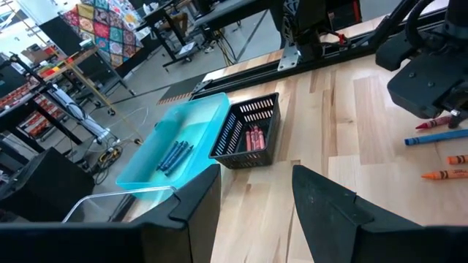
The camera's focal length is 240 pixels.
From the camera, which is not to the left of the other, the longer blue crayon at (410, 141) or the thin blue crayon at (178, 163)?
A: the longer blue crayon
B: the thin blue crayon
-> A
Is the red crayon at (428, 125) in the direction the gripper goes when it moves right in the camera image?
A: yes
B: no
-> A
If every pixel's y were replaced by height minus y, which side would the longer blue crayon at (410, 141) land on, right or left?
A: right
B: left
-> A
Of the thin blue crayon at (178, 163) or the orange crayon at (450, 174), which would a right-moving sweep hit last?
A: the thin blue crayon
B: the orange crayon
-> B
Turned upside down by a half turn, would the image show the red crayon at (428, 125) in its left half?
A: yes
B: no
-> A
